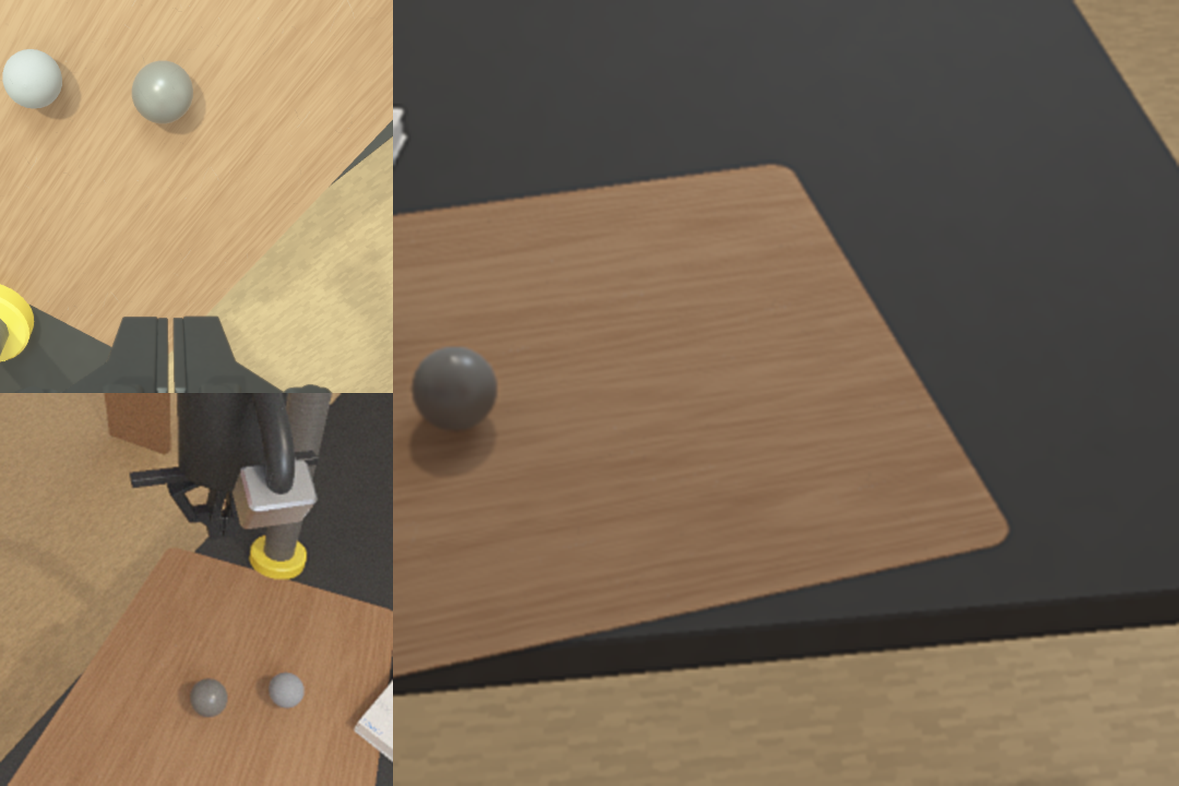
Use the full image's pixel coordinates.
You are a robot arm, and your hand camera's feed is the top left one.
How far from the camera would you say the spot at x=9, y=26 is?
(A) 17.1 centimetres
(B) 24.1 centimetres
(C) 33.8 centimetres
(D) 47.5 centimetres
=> (C) 33.8 centimetres
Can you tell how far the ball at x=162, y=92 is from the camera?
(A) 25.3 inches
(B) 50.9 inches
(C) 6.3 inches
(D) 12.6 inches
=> (D) 12.6 inches
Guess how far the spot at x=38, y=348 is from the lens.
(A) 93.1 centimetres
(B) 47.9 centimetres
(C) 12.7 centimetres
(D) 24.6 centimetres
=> (B) 47.9 centimetres
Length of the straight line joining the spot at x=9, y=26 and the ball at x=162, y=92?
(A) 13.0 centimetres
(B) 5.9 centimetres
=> (A) 13.0 centimetres
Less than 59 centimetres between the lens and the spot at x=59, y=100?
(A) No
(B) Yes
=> (B) Yes
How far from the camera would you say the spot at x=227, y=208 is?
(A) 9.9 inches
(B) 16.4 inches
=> (B) 16.4 inches
